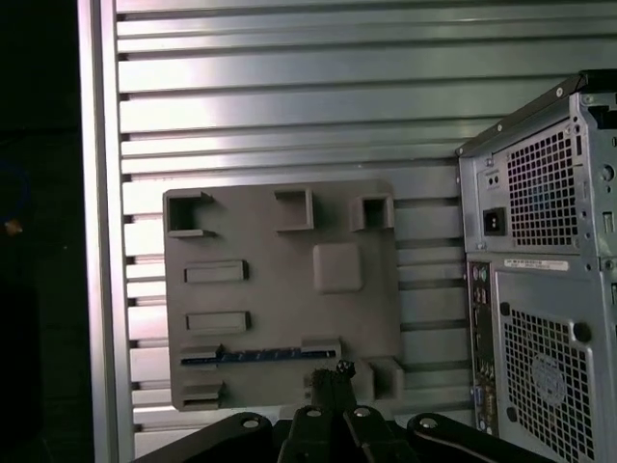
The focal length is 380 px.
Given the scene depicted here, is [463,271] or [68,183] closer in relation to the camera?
[463,271]

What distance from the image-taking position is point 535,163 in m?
0.275

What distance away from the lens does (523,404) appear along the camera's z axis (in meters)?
0.277

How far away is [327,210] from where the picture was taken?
36.2 cm

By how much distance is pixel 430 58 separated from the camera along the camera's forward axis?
375 mm

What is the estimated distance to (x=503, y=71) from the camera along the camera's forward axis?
377 mm

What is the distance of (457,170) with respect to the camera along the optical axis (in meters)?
0.372

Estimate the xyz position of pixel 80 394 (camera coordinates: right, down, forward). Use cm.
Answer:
(-69.2, 48.3, 115.4)

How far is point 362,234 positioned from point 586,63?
0.286m

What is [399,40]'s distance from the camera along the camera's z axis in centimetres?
37.5

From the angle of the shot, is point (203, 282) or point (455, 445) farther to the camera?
point (203, 282)

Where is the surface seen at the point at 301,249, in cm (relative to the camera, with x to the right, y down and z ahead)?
(-0.6, 1.2, 36.0)

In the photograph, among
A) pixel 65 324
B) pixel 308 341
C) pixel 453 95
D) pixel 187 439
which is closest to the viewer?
pixel 187 439

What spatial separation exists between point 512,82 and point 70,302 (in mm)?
1266

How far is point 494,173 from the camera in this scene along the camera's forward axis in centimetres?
32.9

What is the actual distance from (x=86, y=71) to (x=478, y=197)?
396 mm

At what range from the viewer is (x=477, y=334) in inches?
13.54

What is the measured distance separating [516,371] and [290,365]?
0.617 ft

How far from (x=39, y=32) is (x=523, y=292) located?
1540 mm

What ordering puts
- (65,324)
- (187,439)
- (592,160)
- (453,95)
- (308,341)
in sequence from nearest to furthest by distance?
(187,439), (592,160), (308,341), (453,95), (65,324)

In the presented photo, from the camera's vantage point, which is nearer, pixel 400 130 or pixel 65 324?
pixel 400 130

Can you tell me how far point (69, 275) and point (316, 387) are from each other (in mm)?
1255

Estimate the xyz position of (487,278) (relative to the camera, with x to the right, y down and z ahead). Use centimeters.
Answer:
(15.2, 3.5, 32.2)
